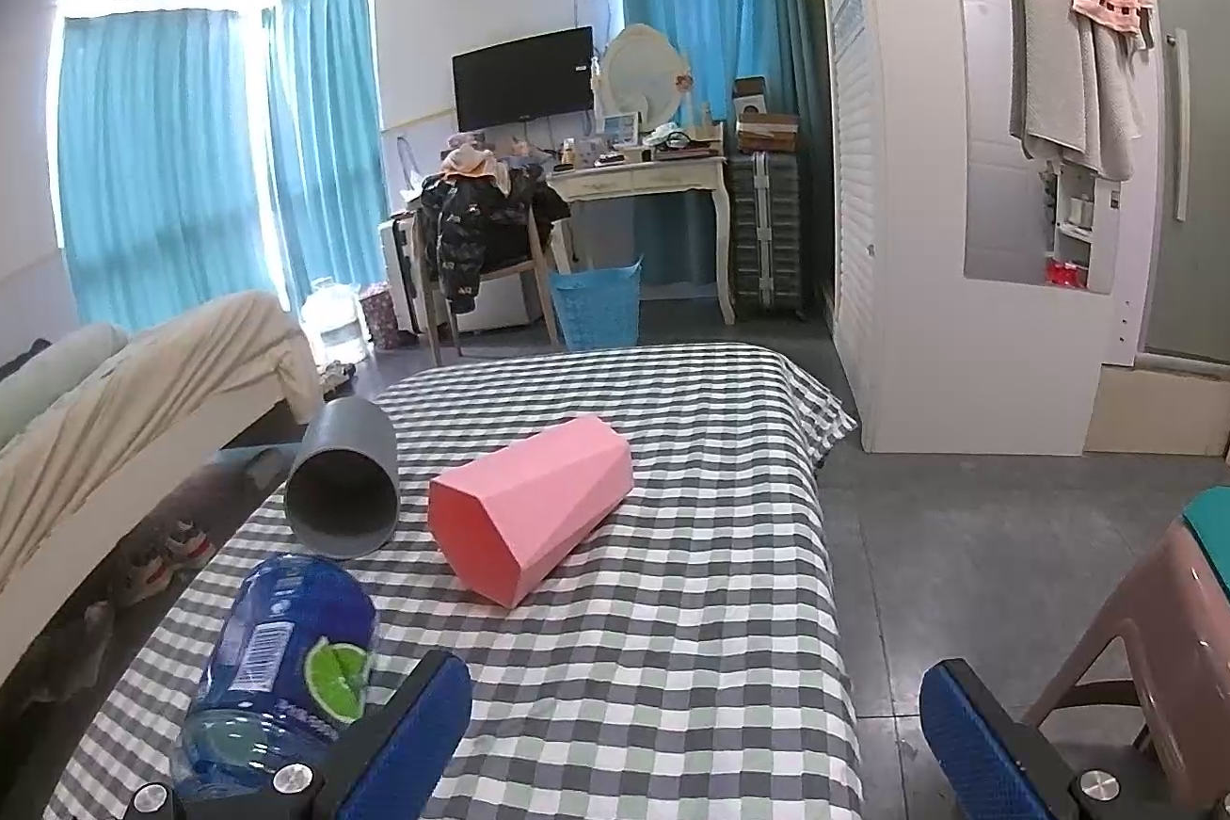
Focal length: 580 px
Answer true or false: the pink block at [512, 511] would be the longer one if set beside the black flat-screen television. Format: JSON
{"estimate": "false"}
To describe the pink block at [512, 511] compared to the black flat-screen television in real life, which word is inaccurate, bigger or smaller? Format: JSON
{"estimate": "bigger"}
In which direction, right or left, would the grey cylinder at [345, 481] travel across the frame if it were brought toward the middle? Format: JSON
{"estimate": "right"}
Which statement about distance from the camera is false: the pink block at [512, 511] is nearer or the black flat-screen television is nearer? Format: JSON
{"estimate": "the black flat-screen television is nearer"}
